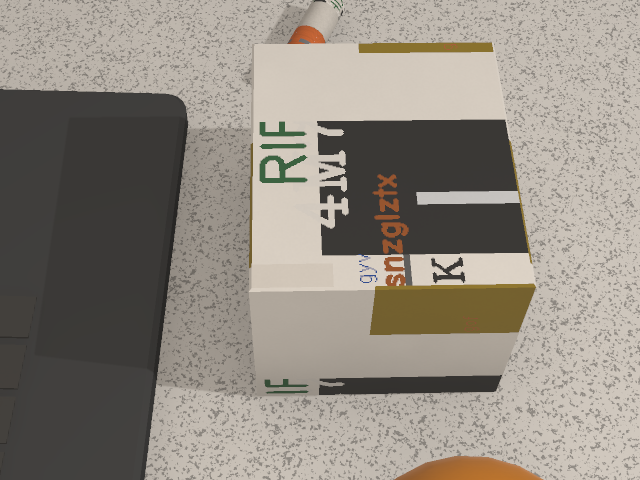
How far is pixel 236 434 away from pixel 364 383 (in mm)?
46

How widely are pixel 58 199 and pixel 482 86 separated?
0.16 m

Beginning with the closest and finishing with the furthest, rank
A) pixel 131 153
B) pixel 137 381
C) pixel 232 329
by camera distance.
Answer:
pixel 137 381
pixel 232 329
pixel 131 153

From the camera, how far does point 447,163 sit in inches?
12.06

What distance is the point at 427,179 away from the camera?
11.92 inches

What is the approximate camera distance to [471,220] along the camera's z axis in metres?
0.29

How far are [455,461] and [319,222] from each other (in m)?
0.08

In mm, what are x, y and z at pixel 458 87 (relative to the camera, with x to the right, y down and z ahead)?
(45, -50, 324)

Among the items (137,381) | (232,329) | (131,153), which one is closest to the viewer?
(137,381)

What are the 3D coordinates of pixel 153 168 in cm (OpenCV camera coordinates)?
(-6.4, -2.7, 37.8)

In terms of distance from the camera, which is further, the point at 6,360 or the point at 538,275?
the point at 538,275

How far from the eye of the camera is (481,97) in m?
0.32

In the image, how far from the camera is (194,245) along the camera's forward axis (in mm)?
373

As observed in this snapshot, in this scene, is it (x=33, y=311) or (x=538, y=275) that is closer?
(x=33, y=311)

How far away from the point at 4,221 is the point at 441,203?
0.544ft

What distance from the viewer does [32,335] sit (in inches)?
13.27

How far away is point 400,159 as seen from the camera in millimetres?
307

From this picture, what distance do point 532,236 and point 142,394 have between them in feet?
0.52

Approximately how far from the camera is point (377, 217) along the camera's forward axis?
294mm

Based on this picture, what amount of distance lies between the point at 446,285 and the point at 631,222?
13.3 centimetres

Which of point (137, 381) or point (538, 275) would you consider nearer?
point (137, 381)

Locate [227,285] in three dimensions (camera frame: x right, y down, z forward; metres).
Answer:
(-0.034, 0.017, 0.363)

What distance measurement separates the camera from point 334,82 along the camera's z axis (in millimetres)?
324
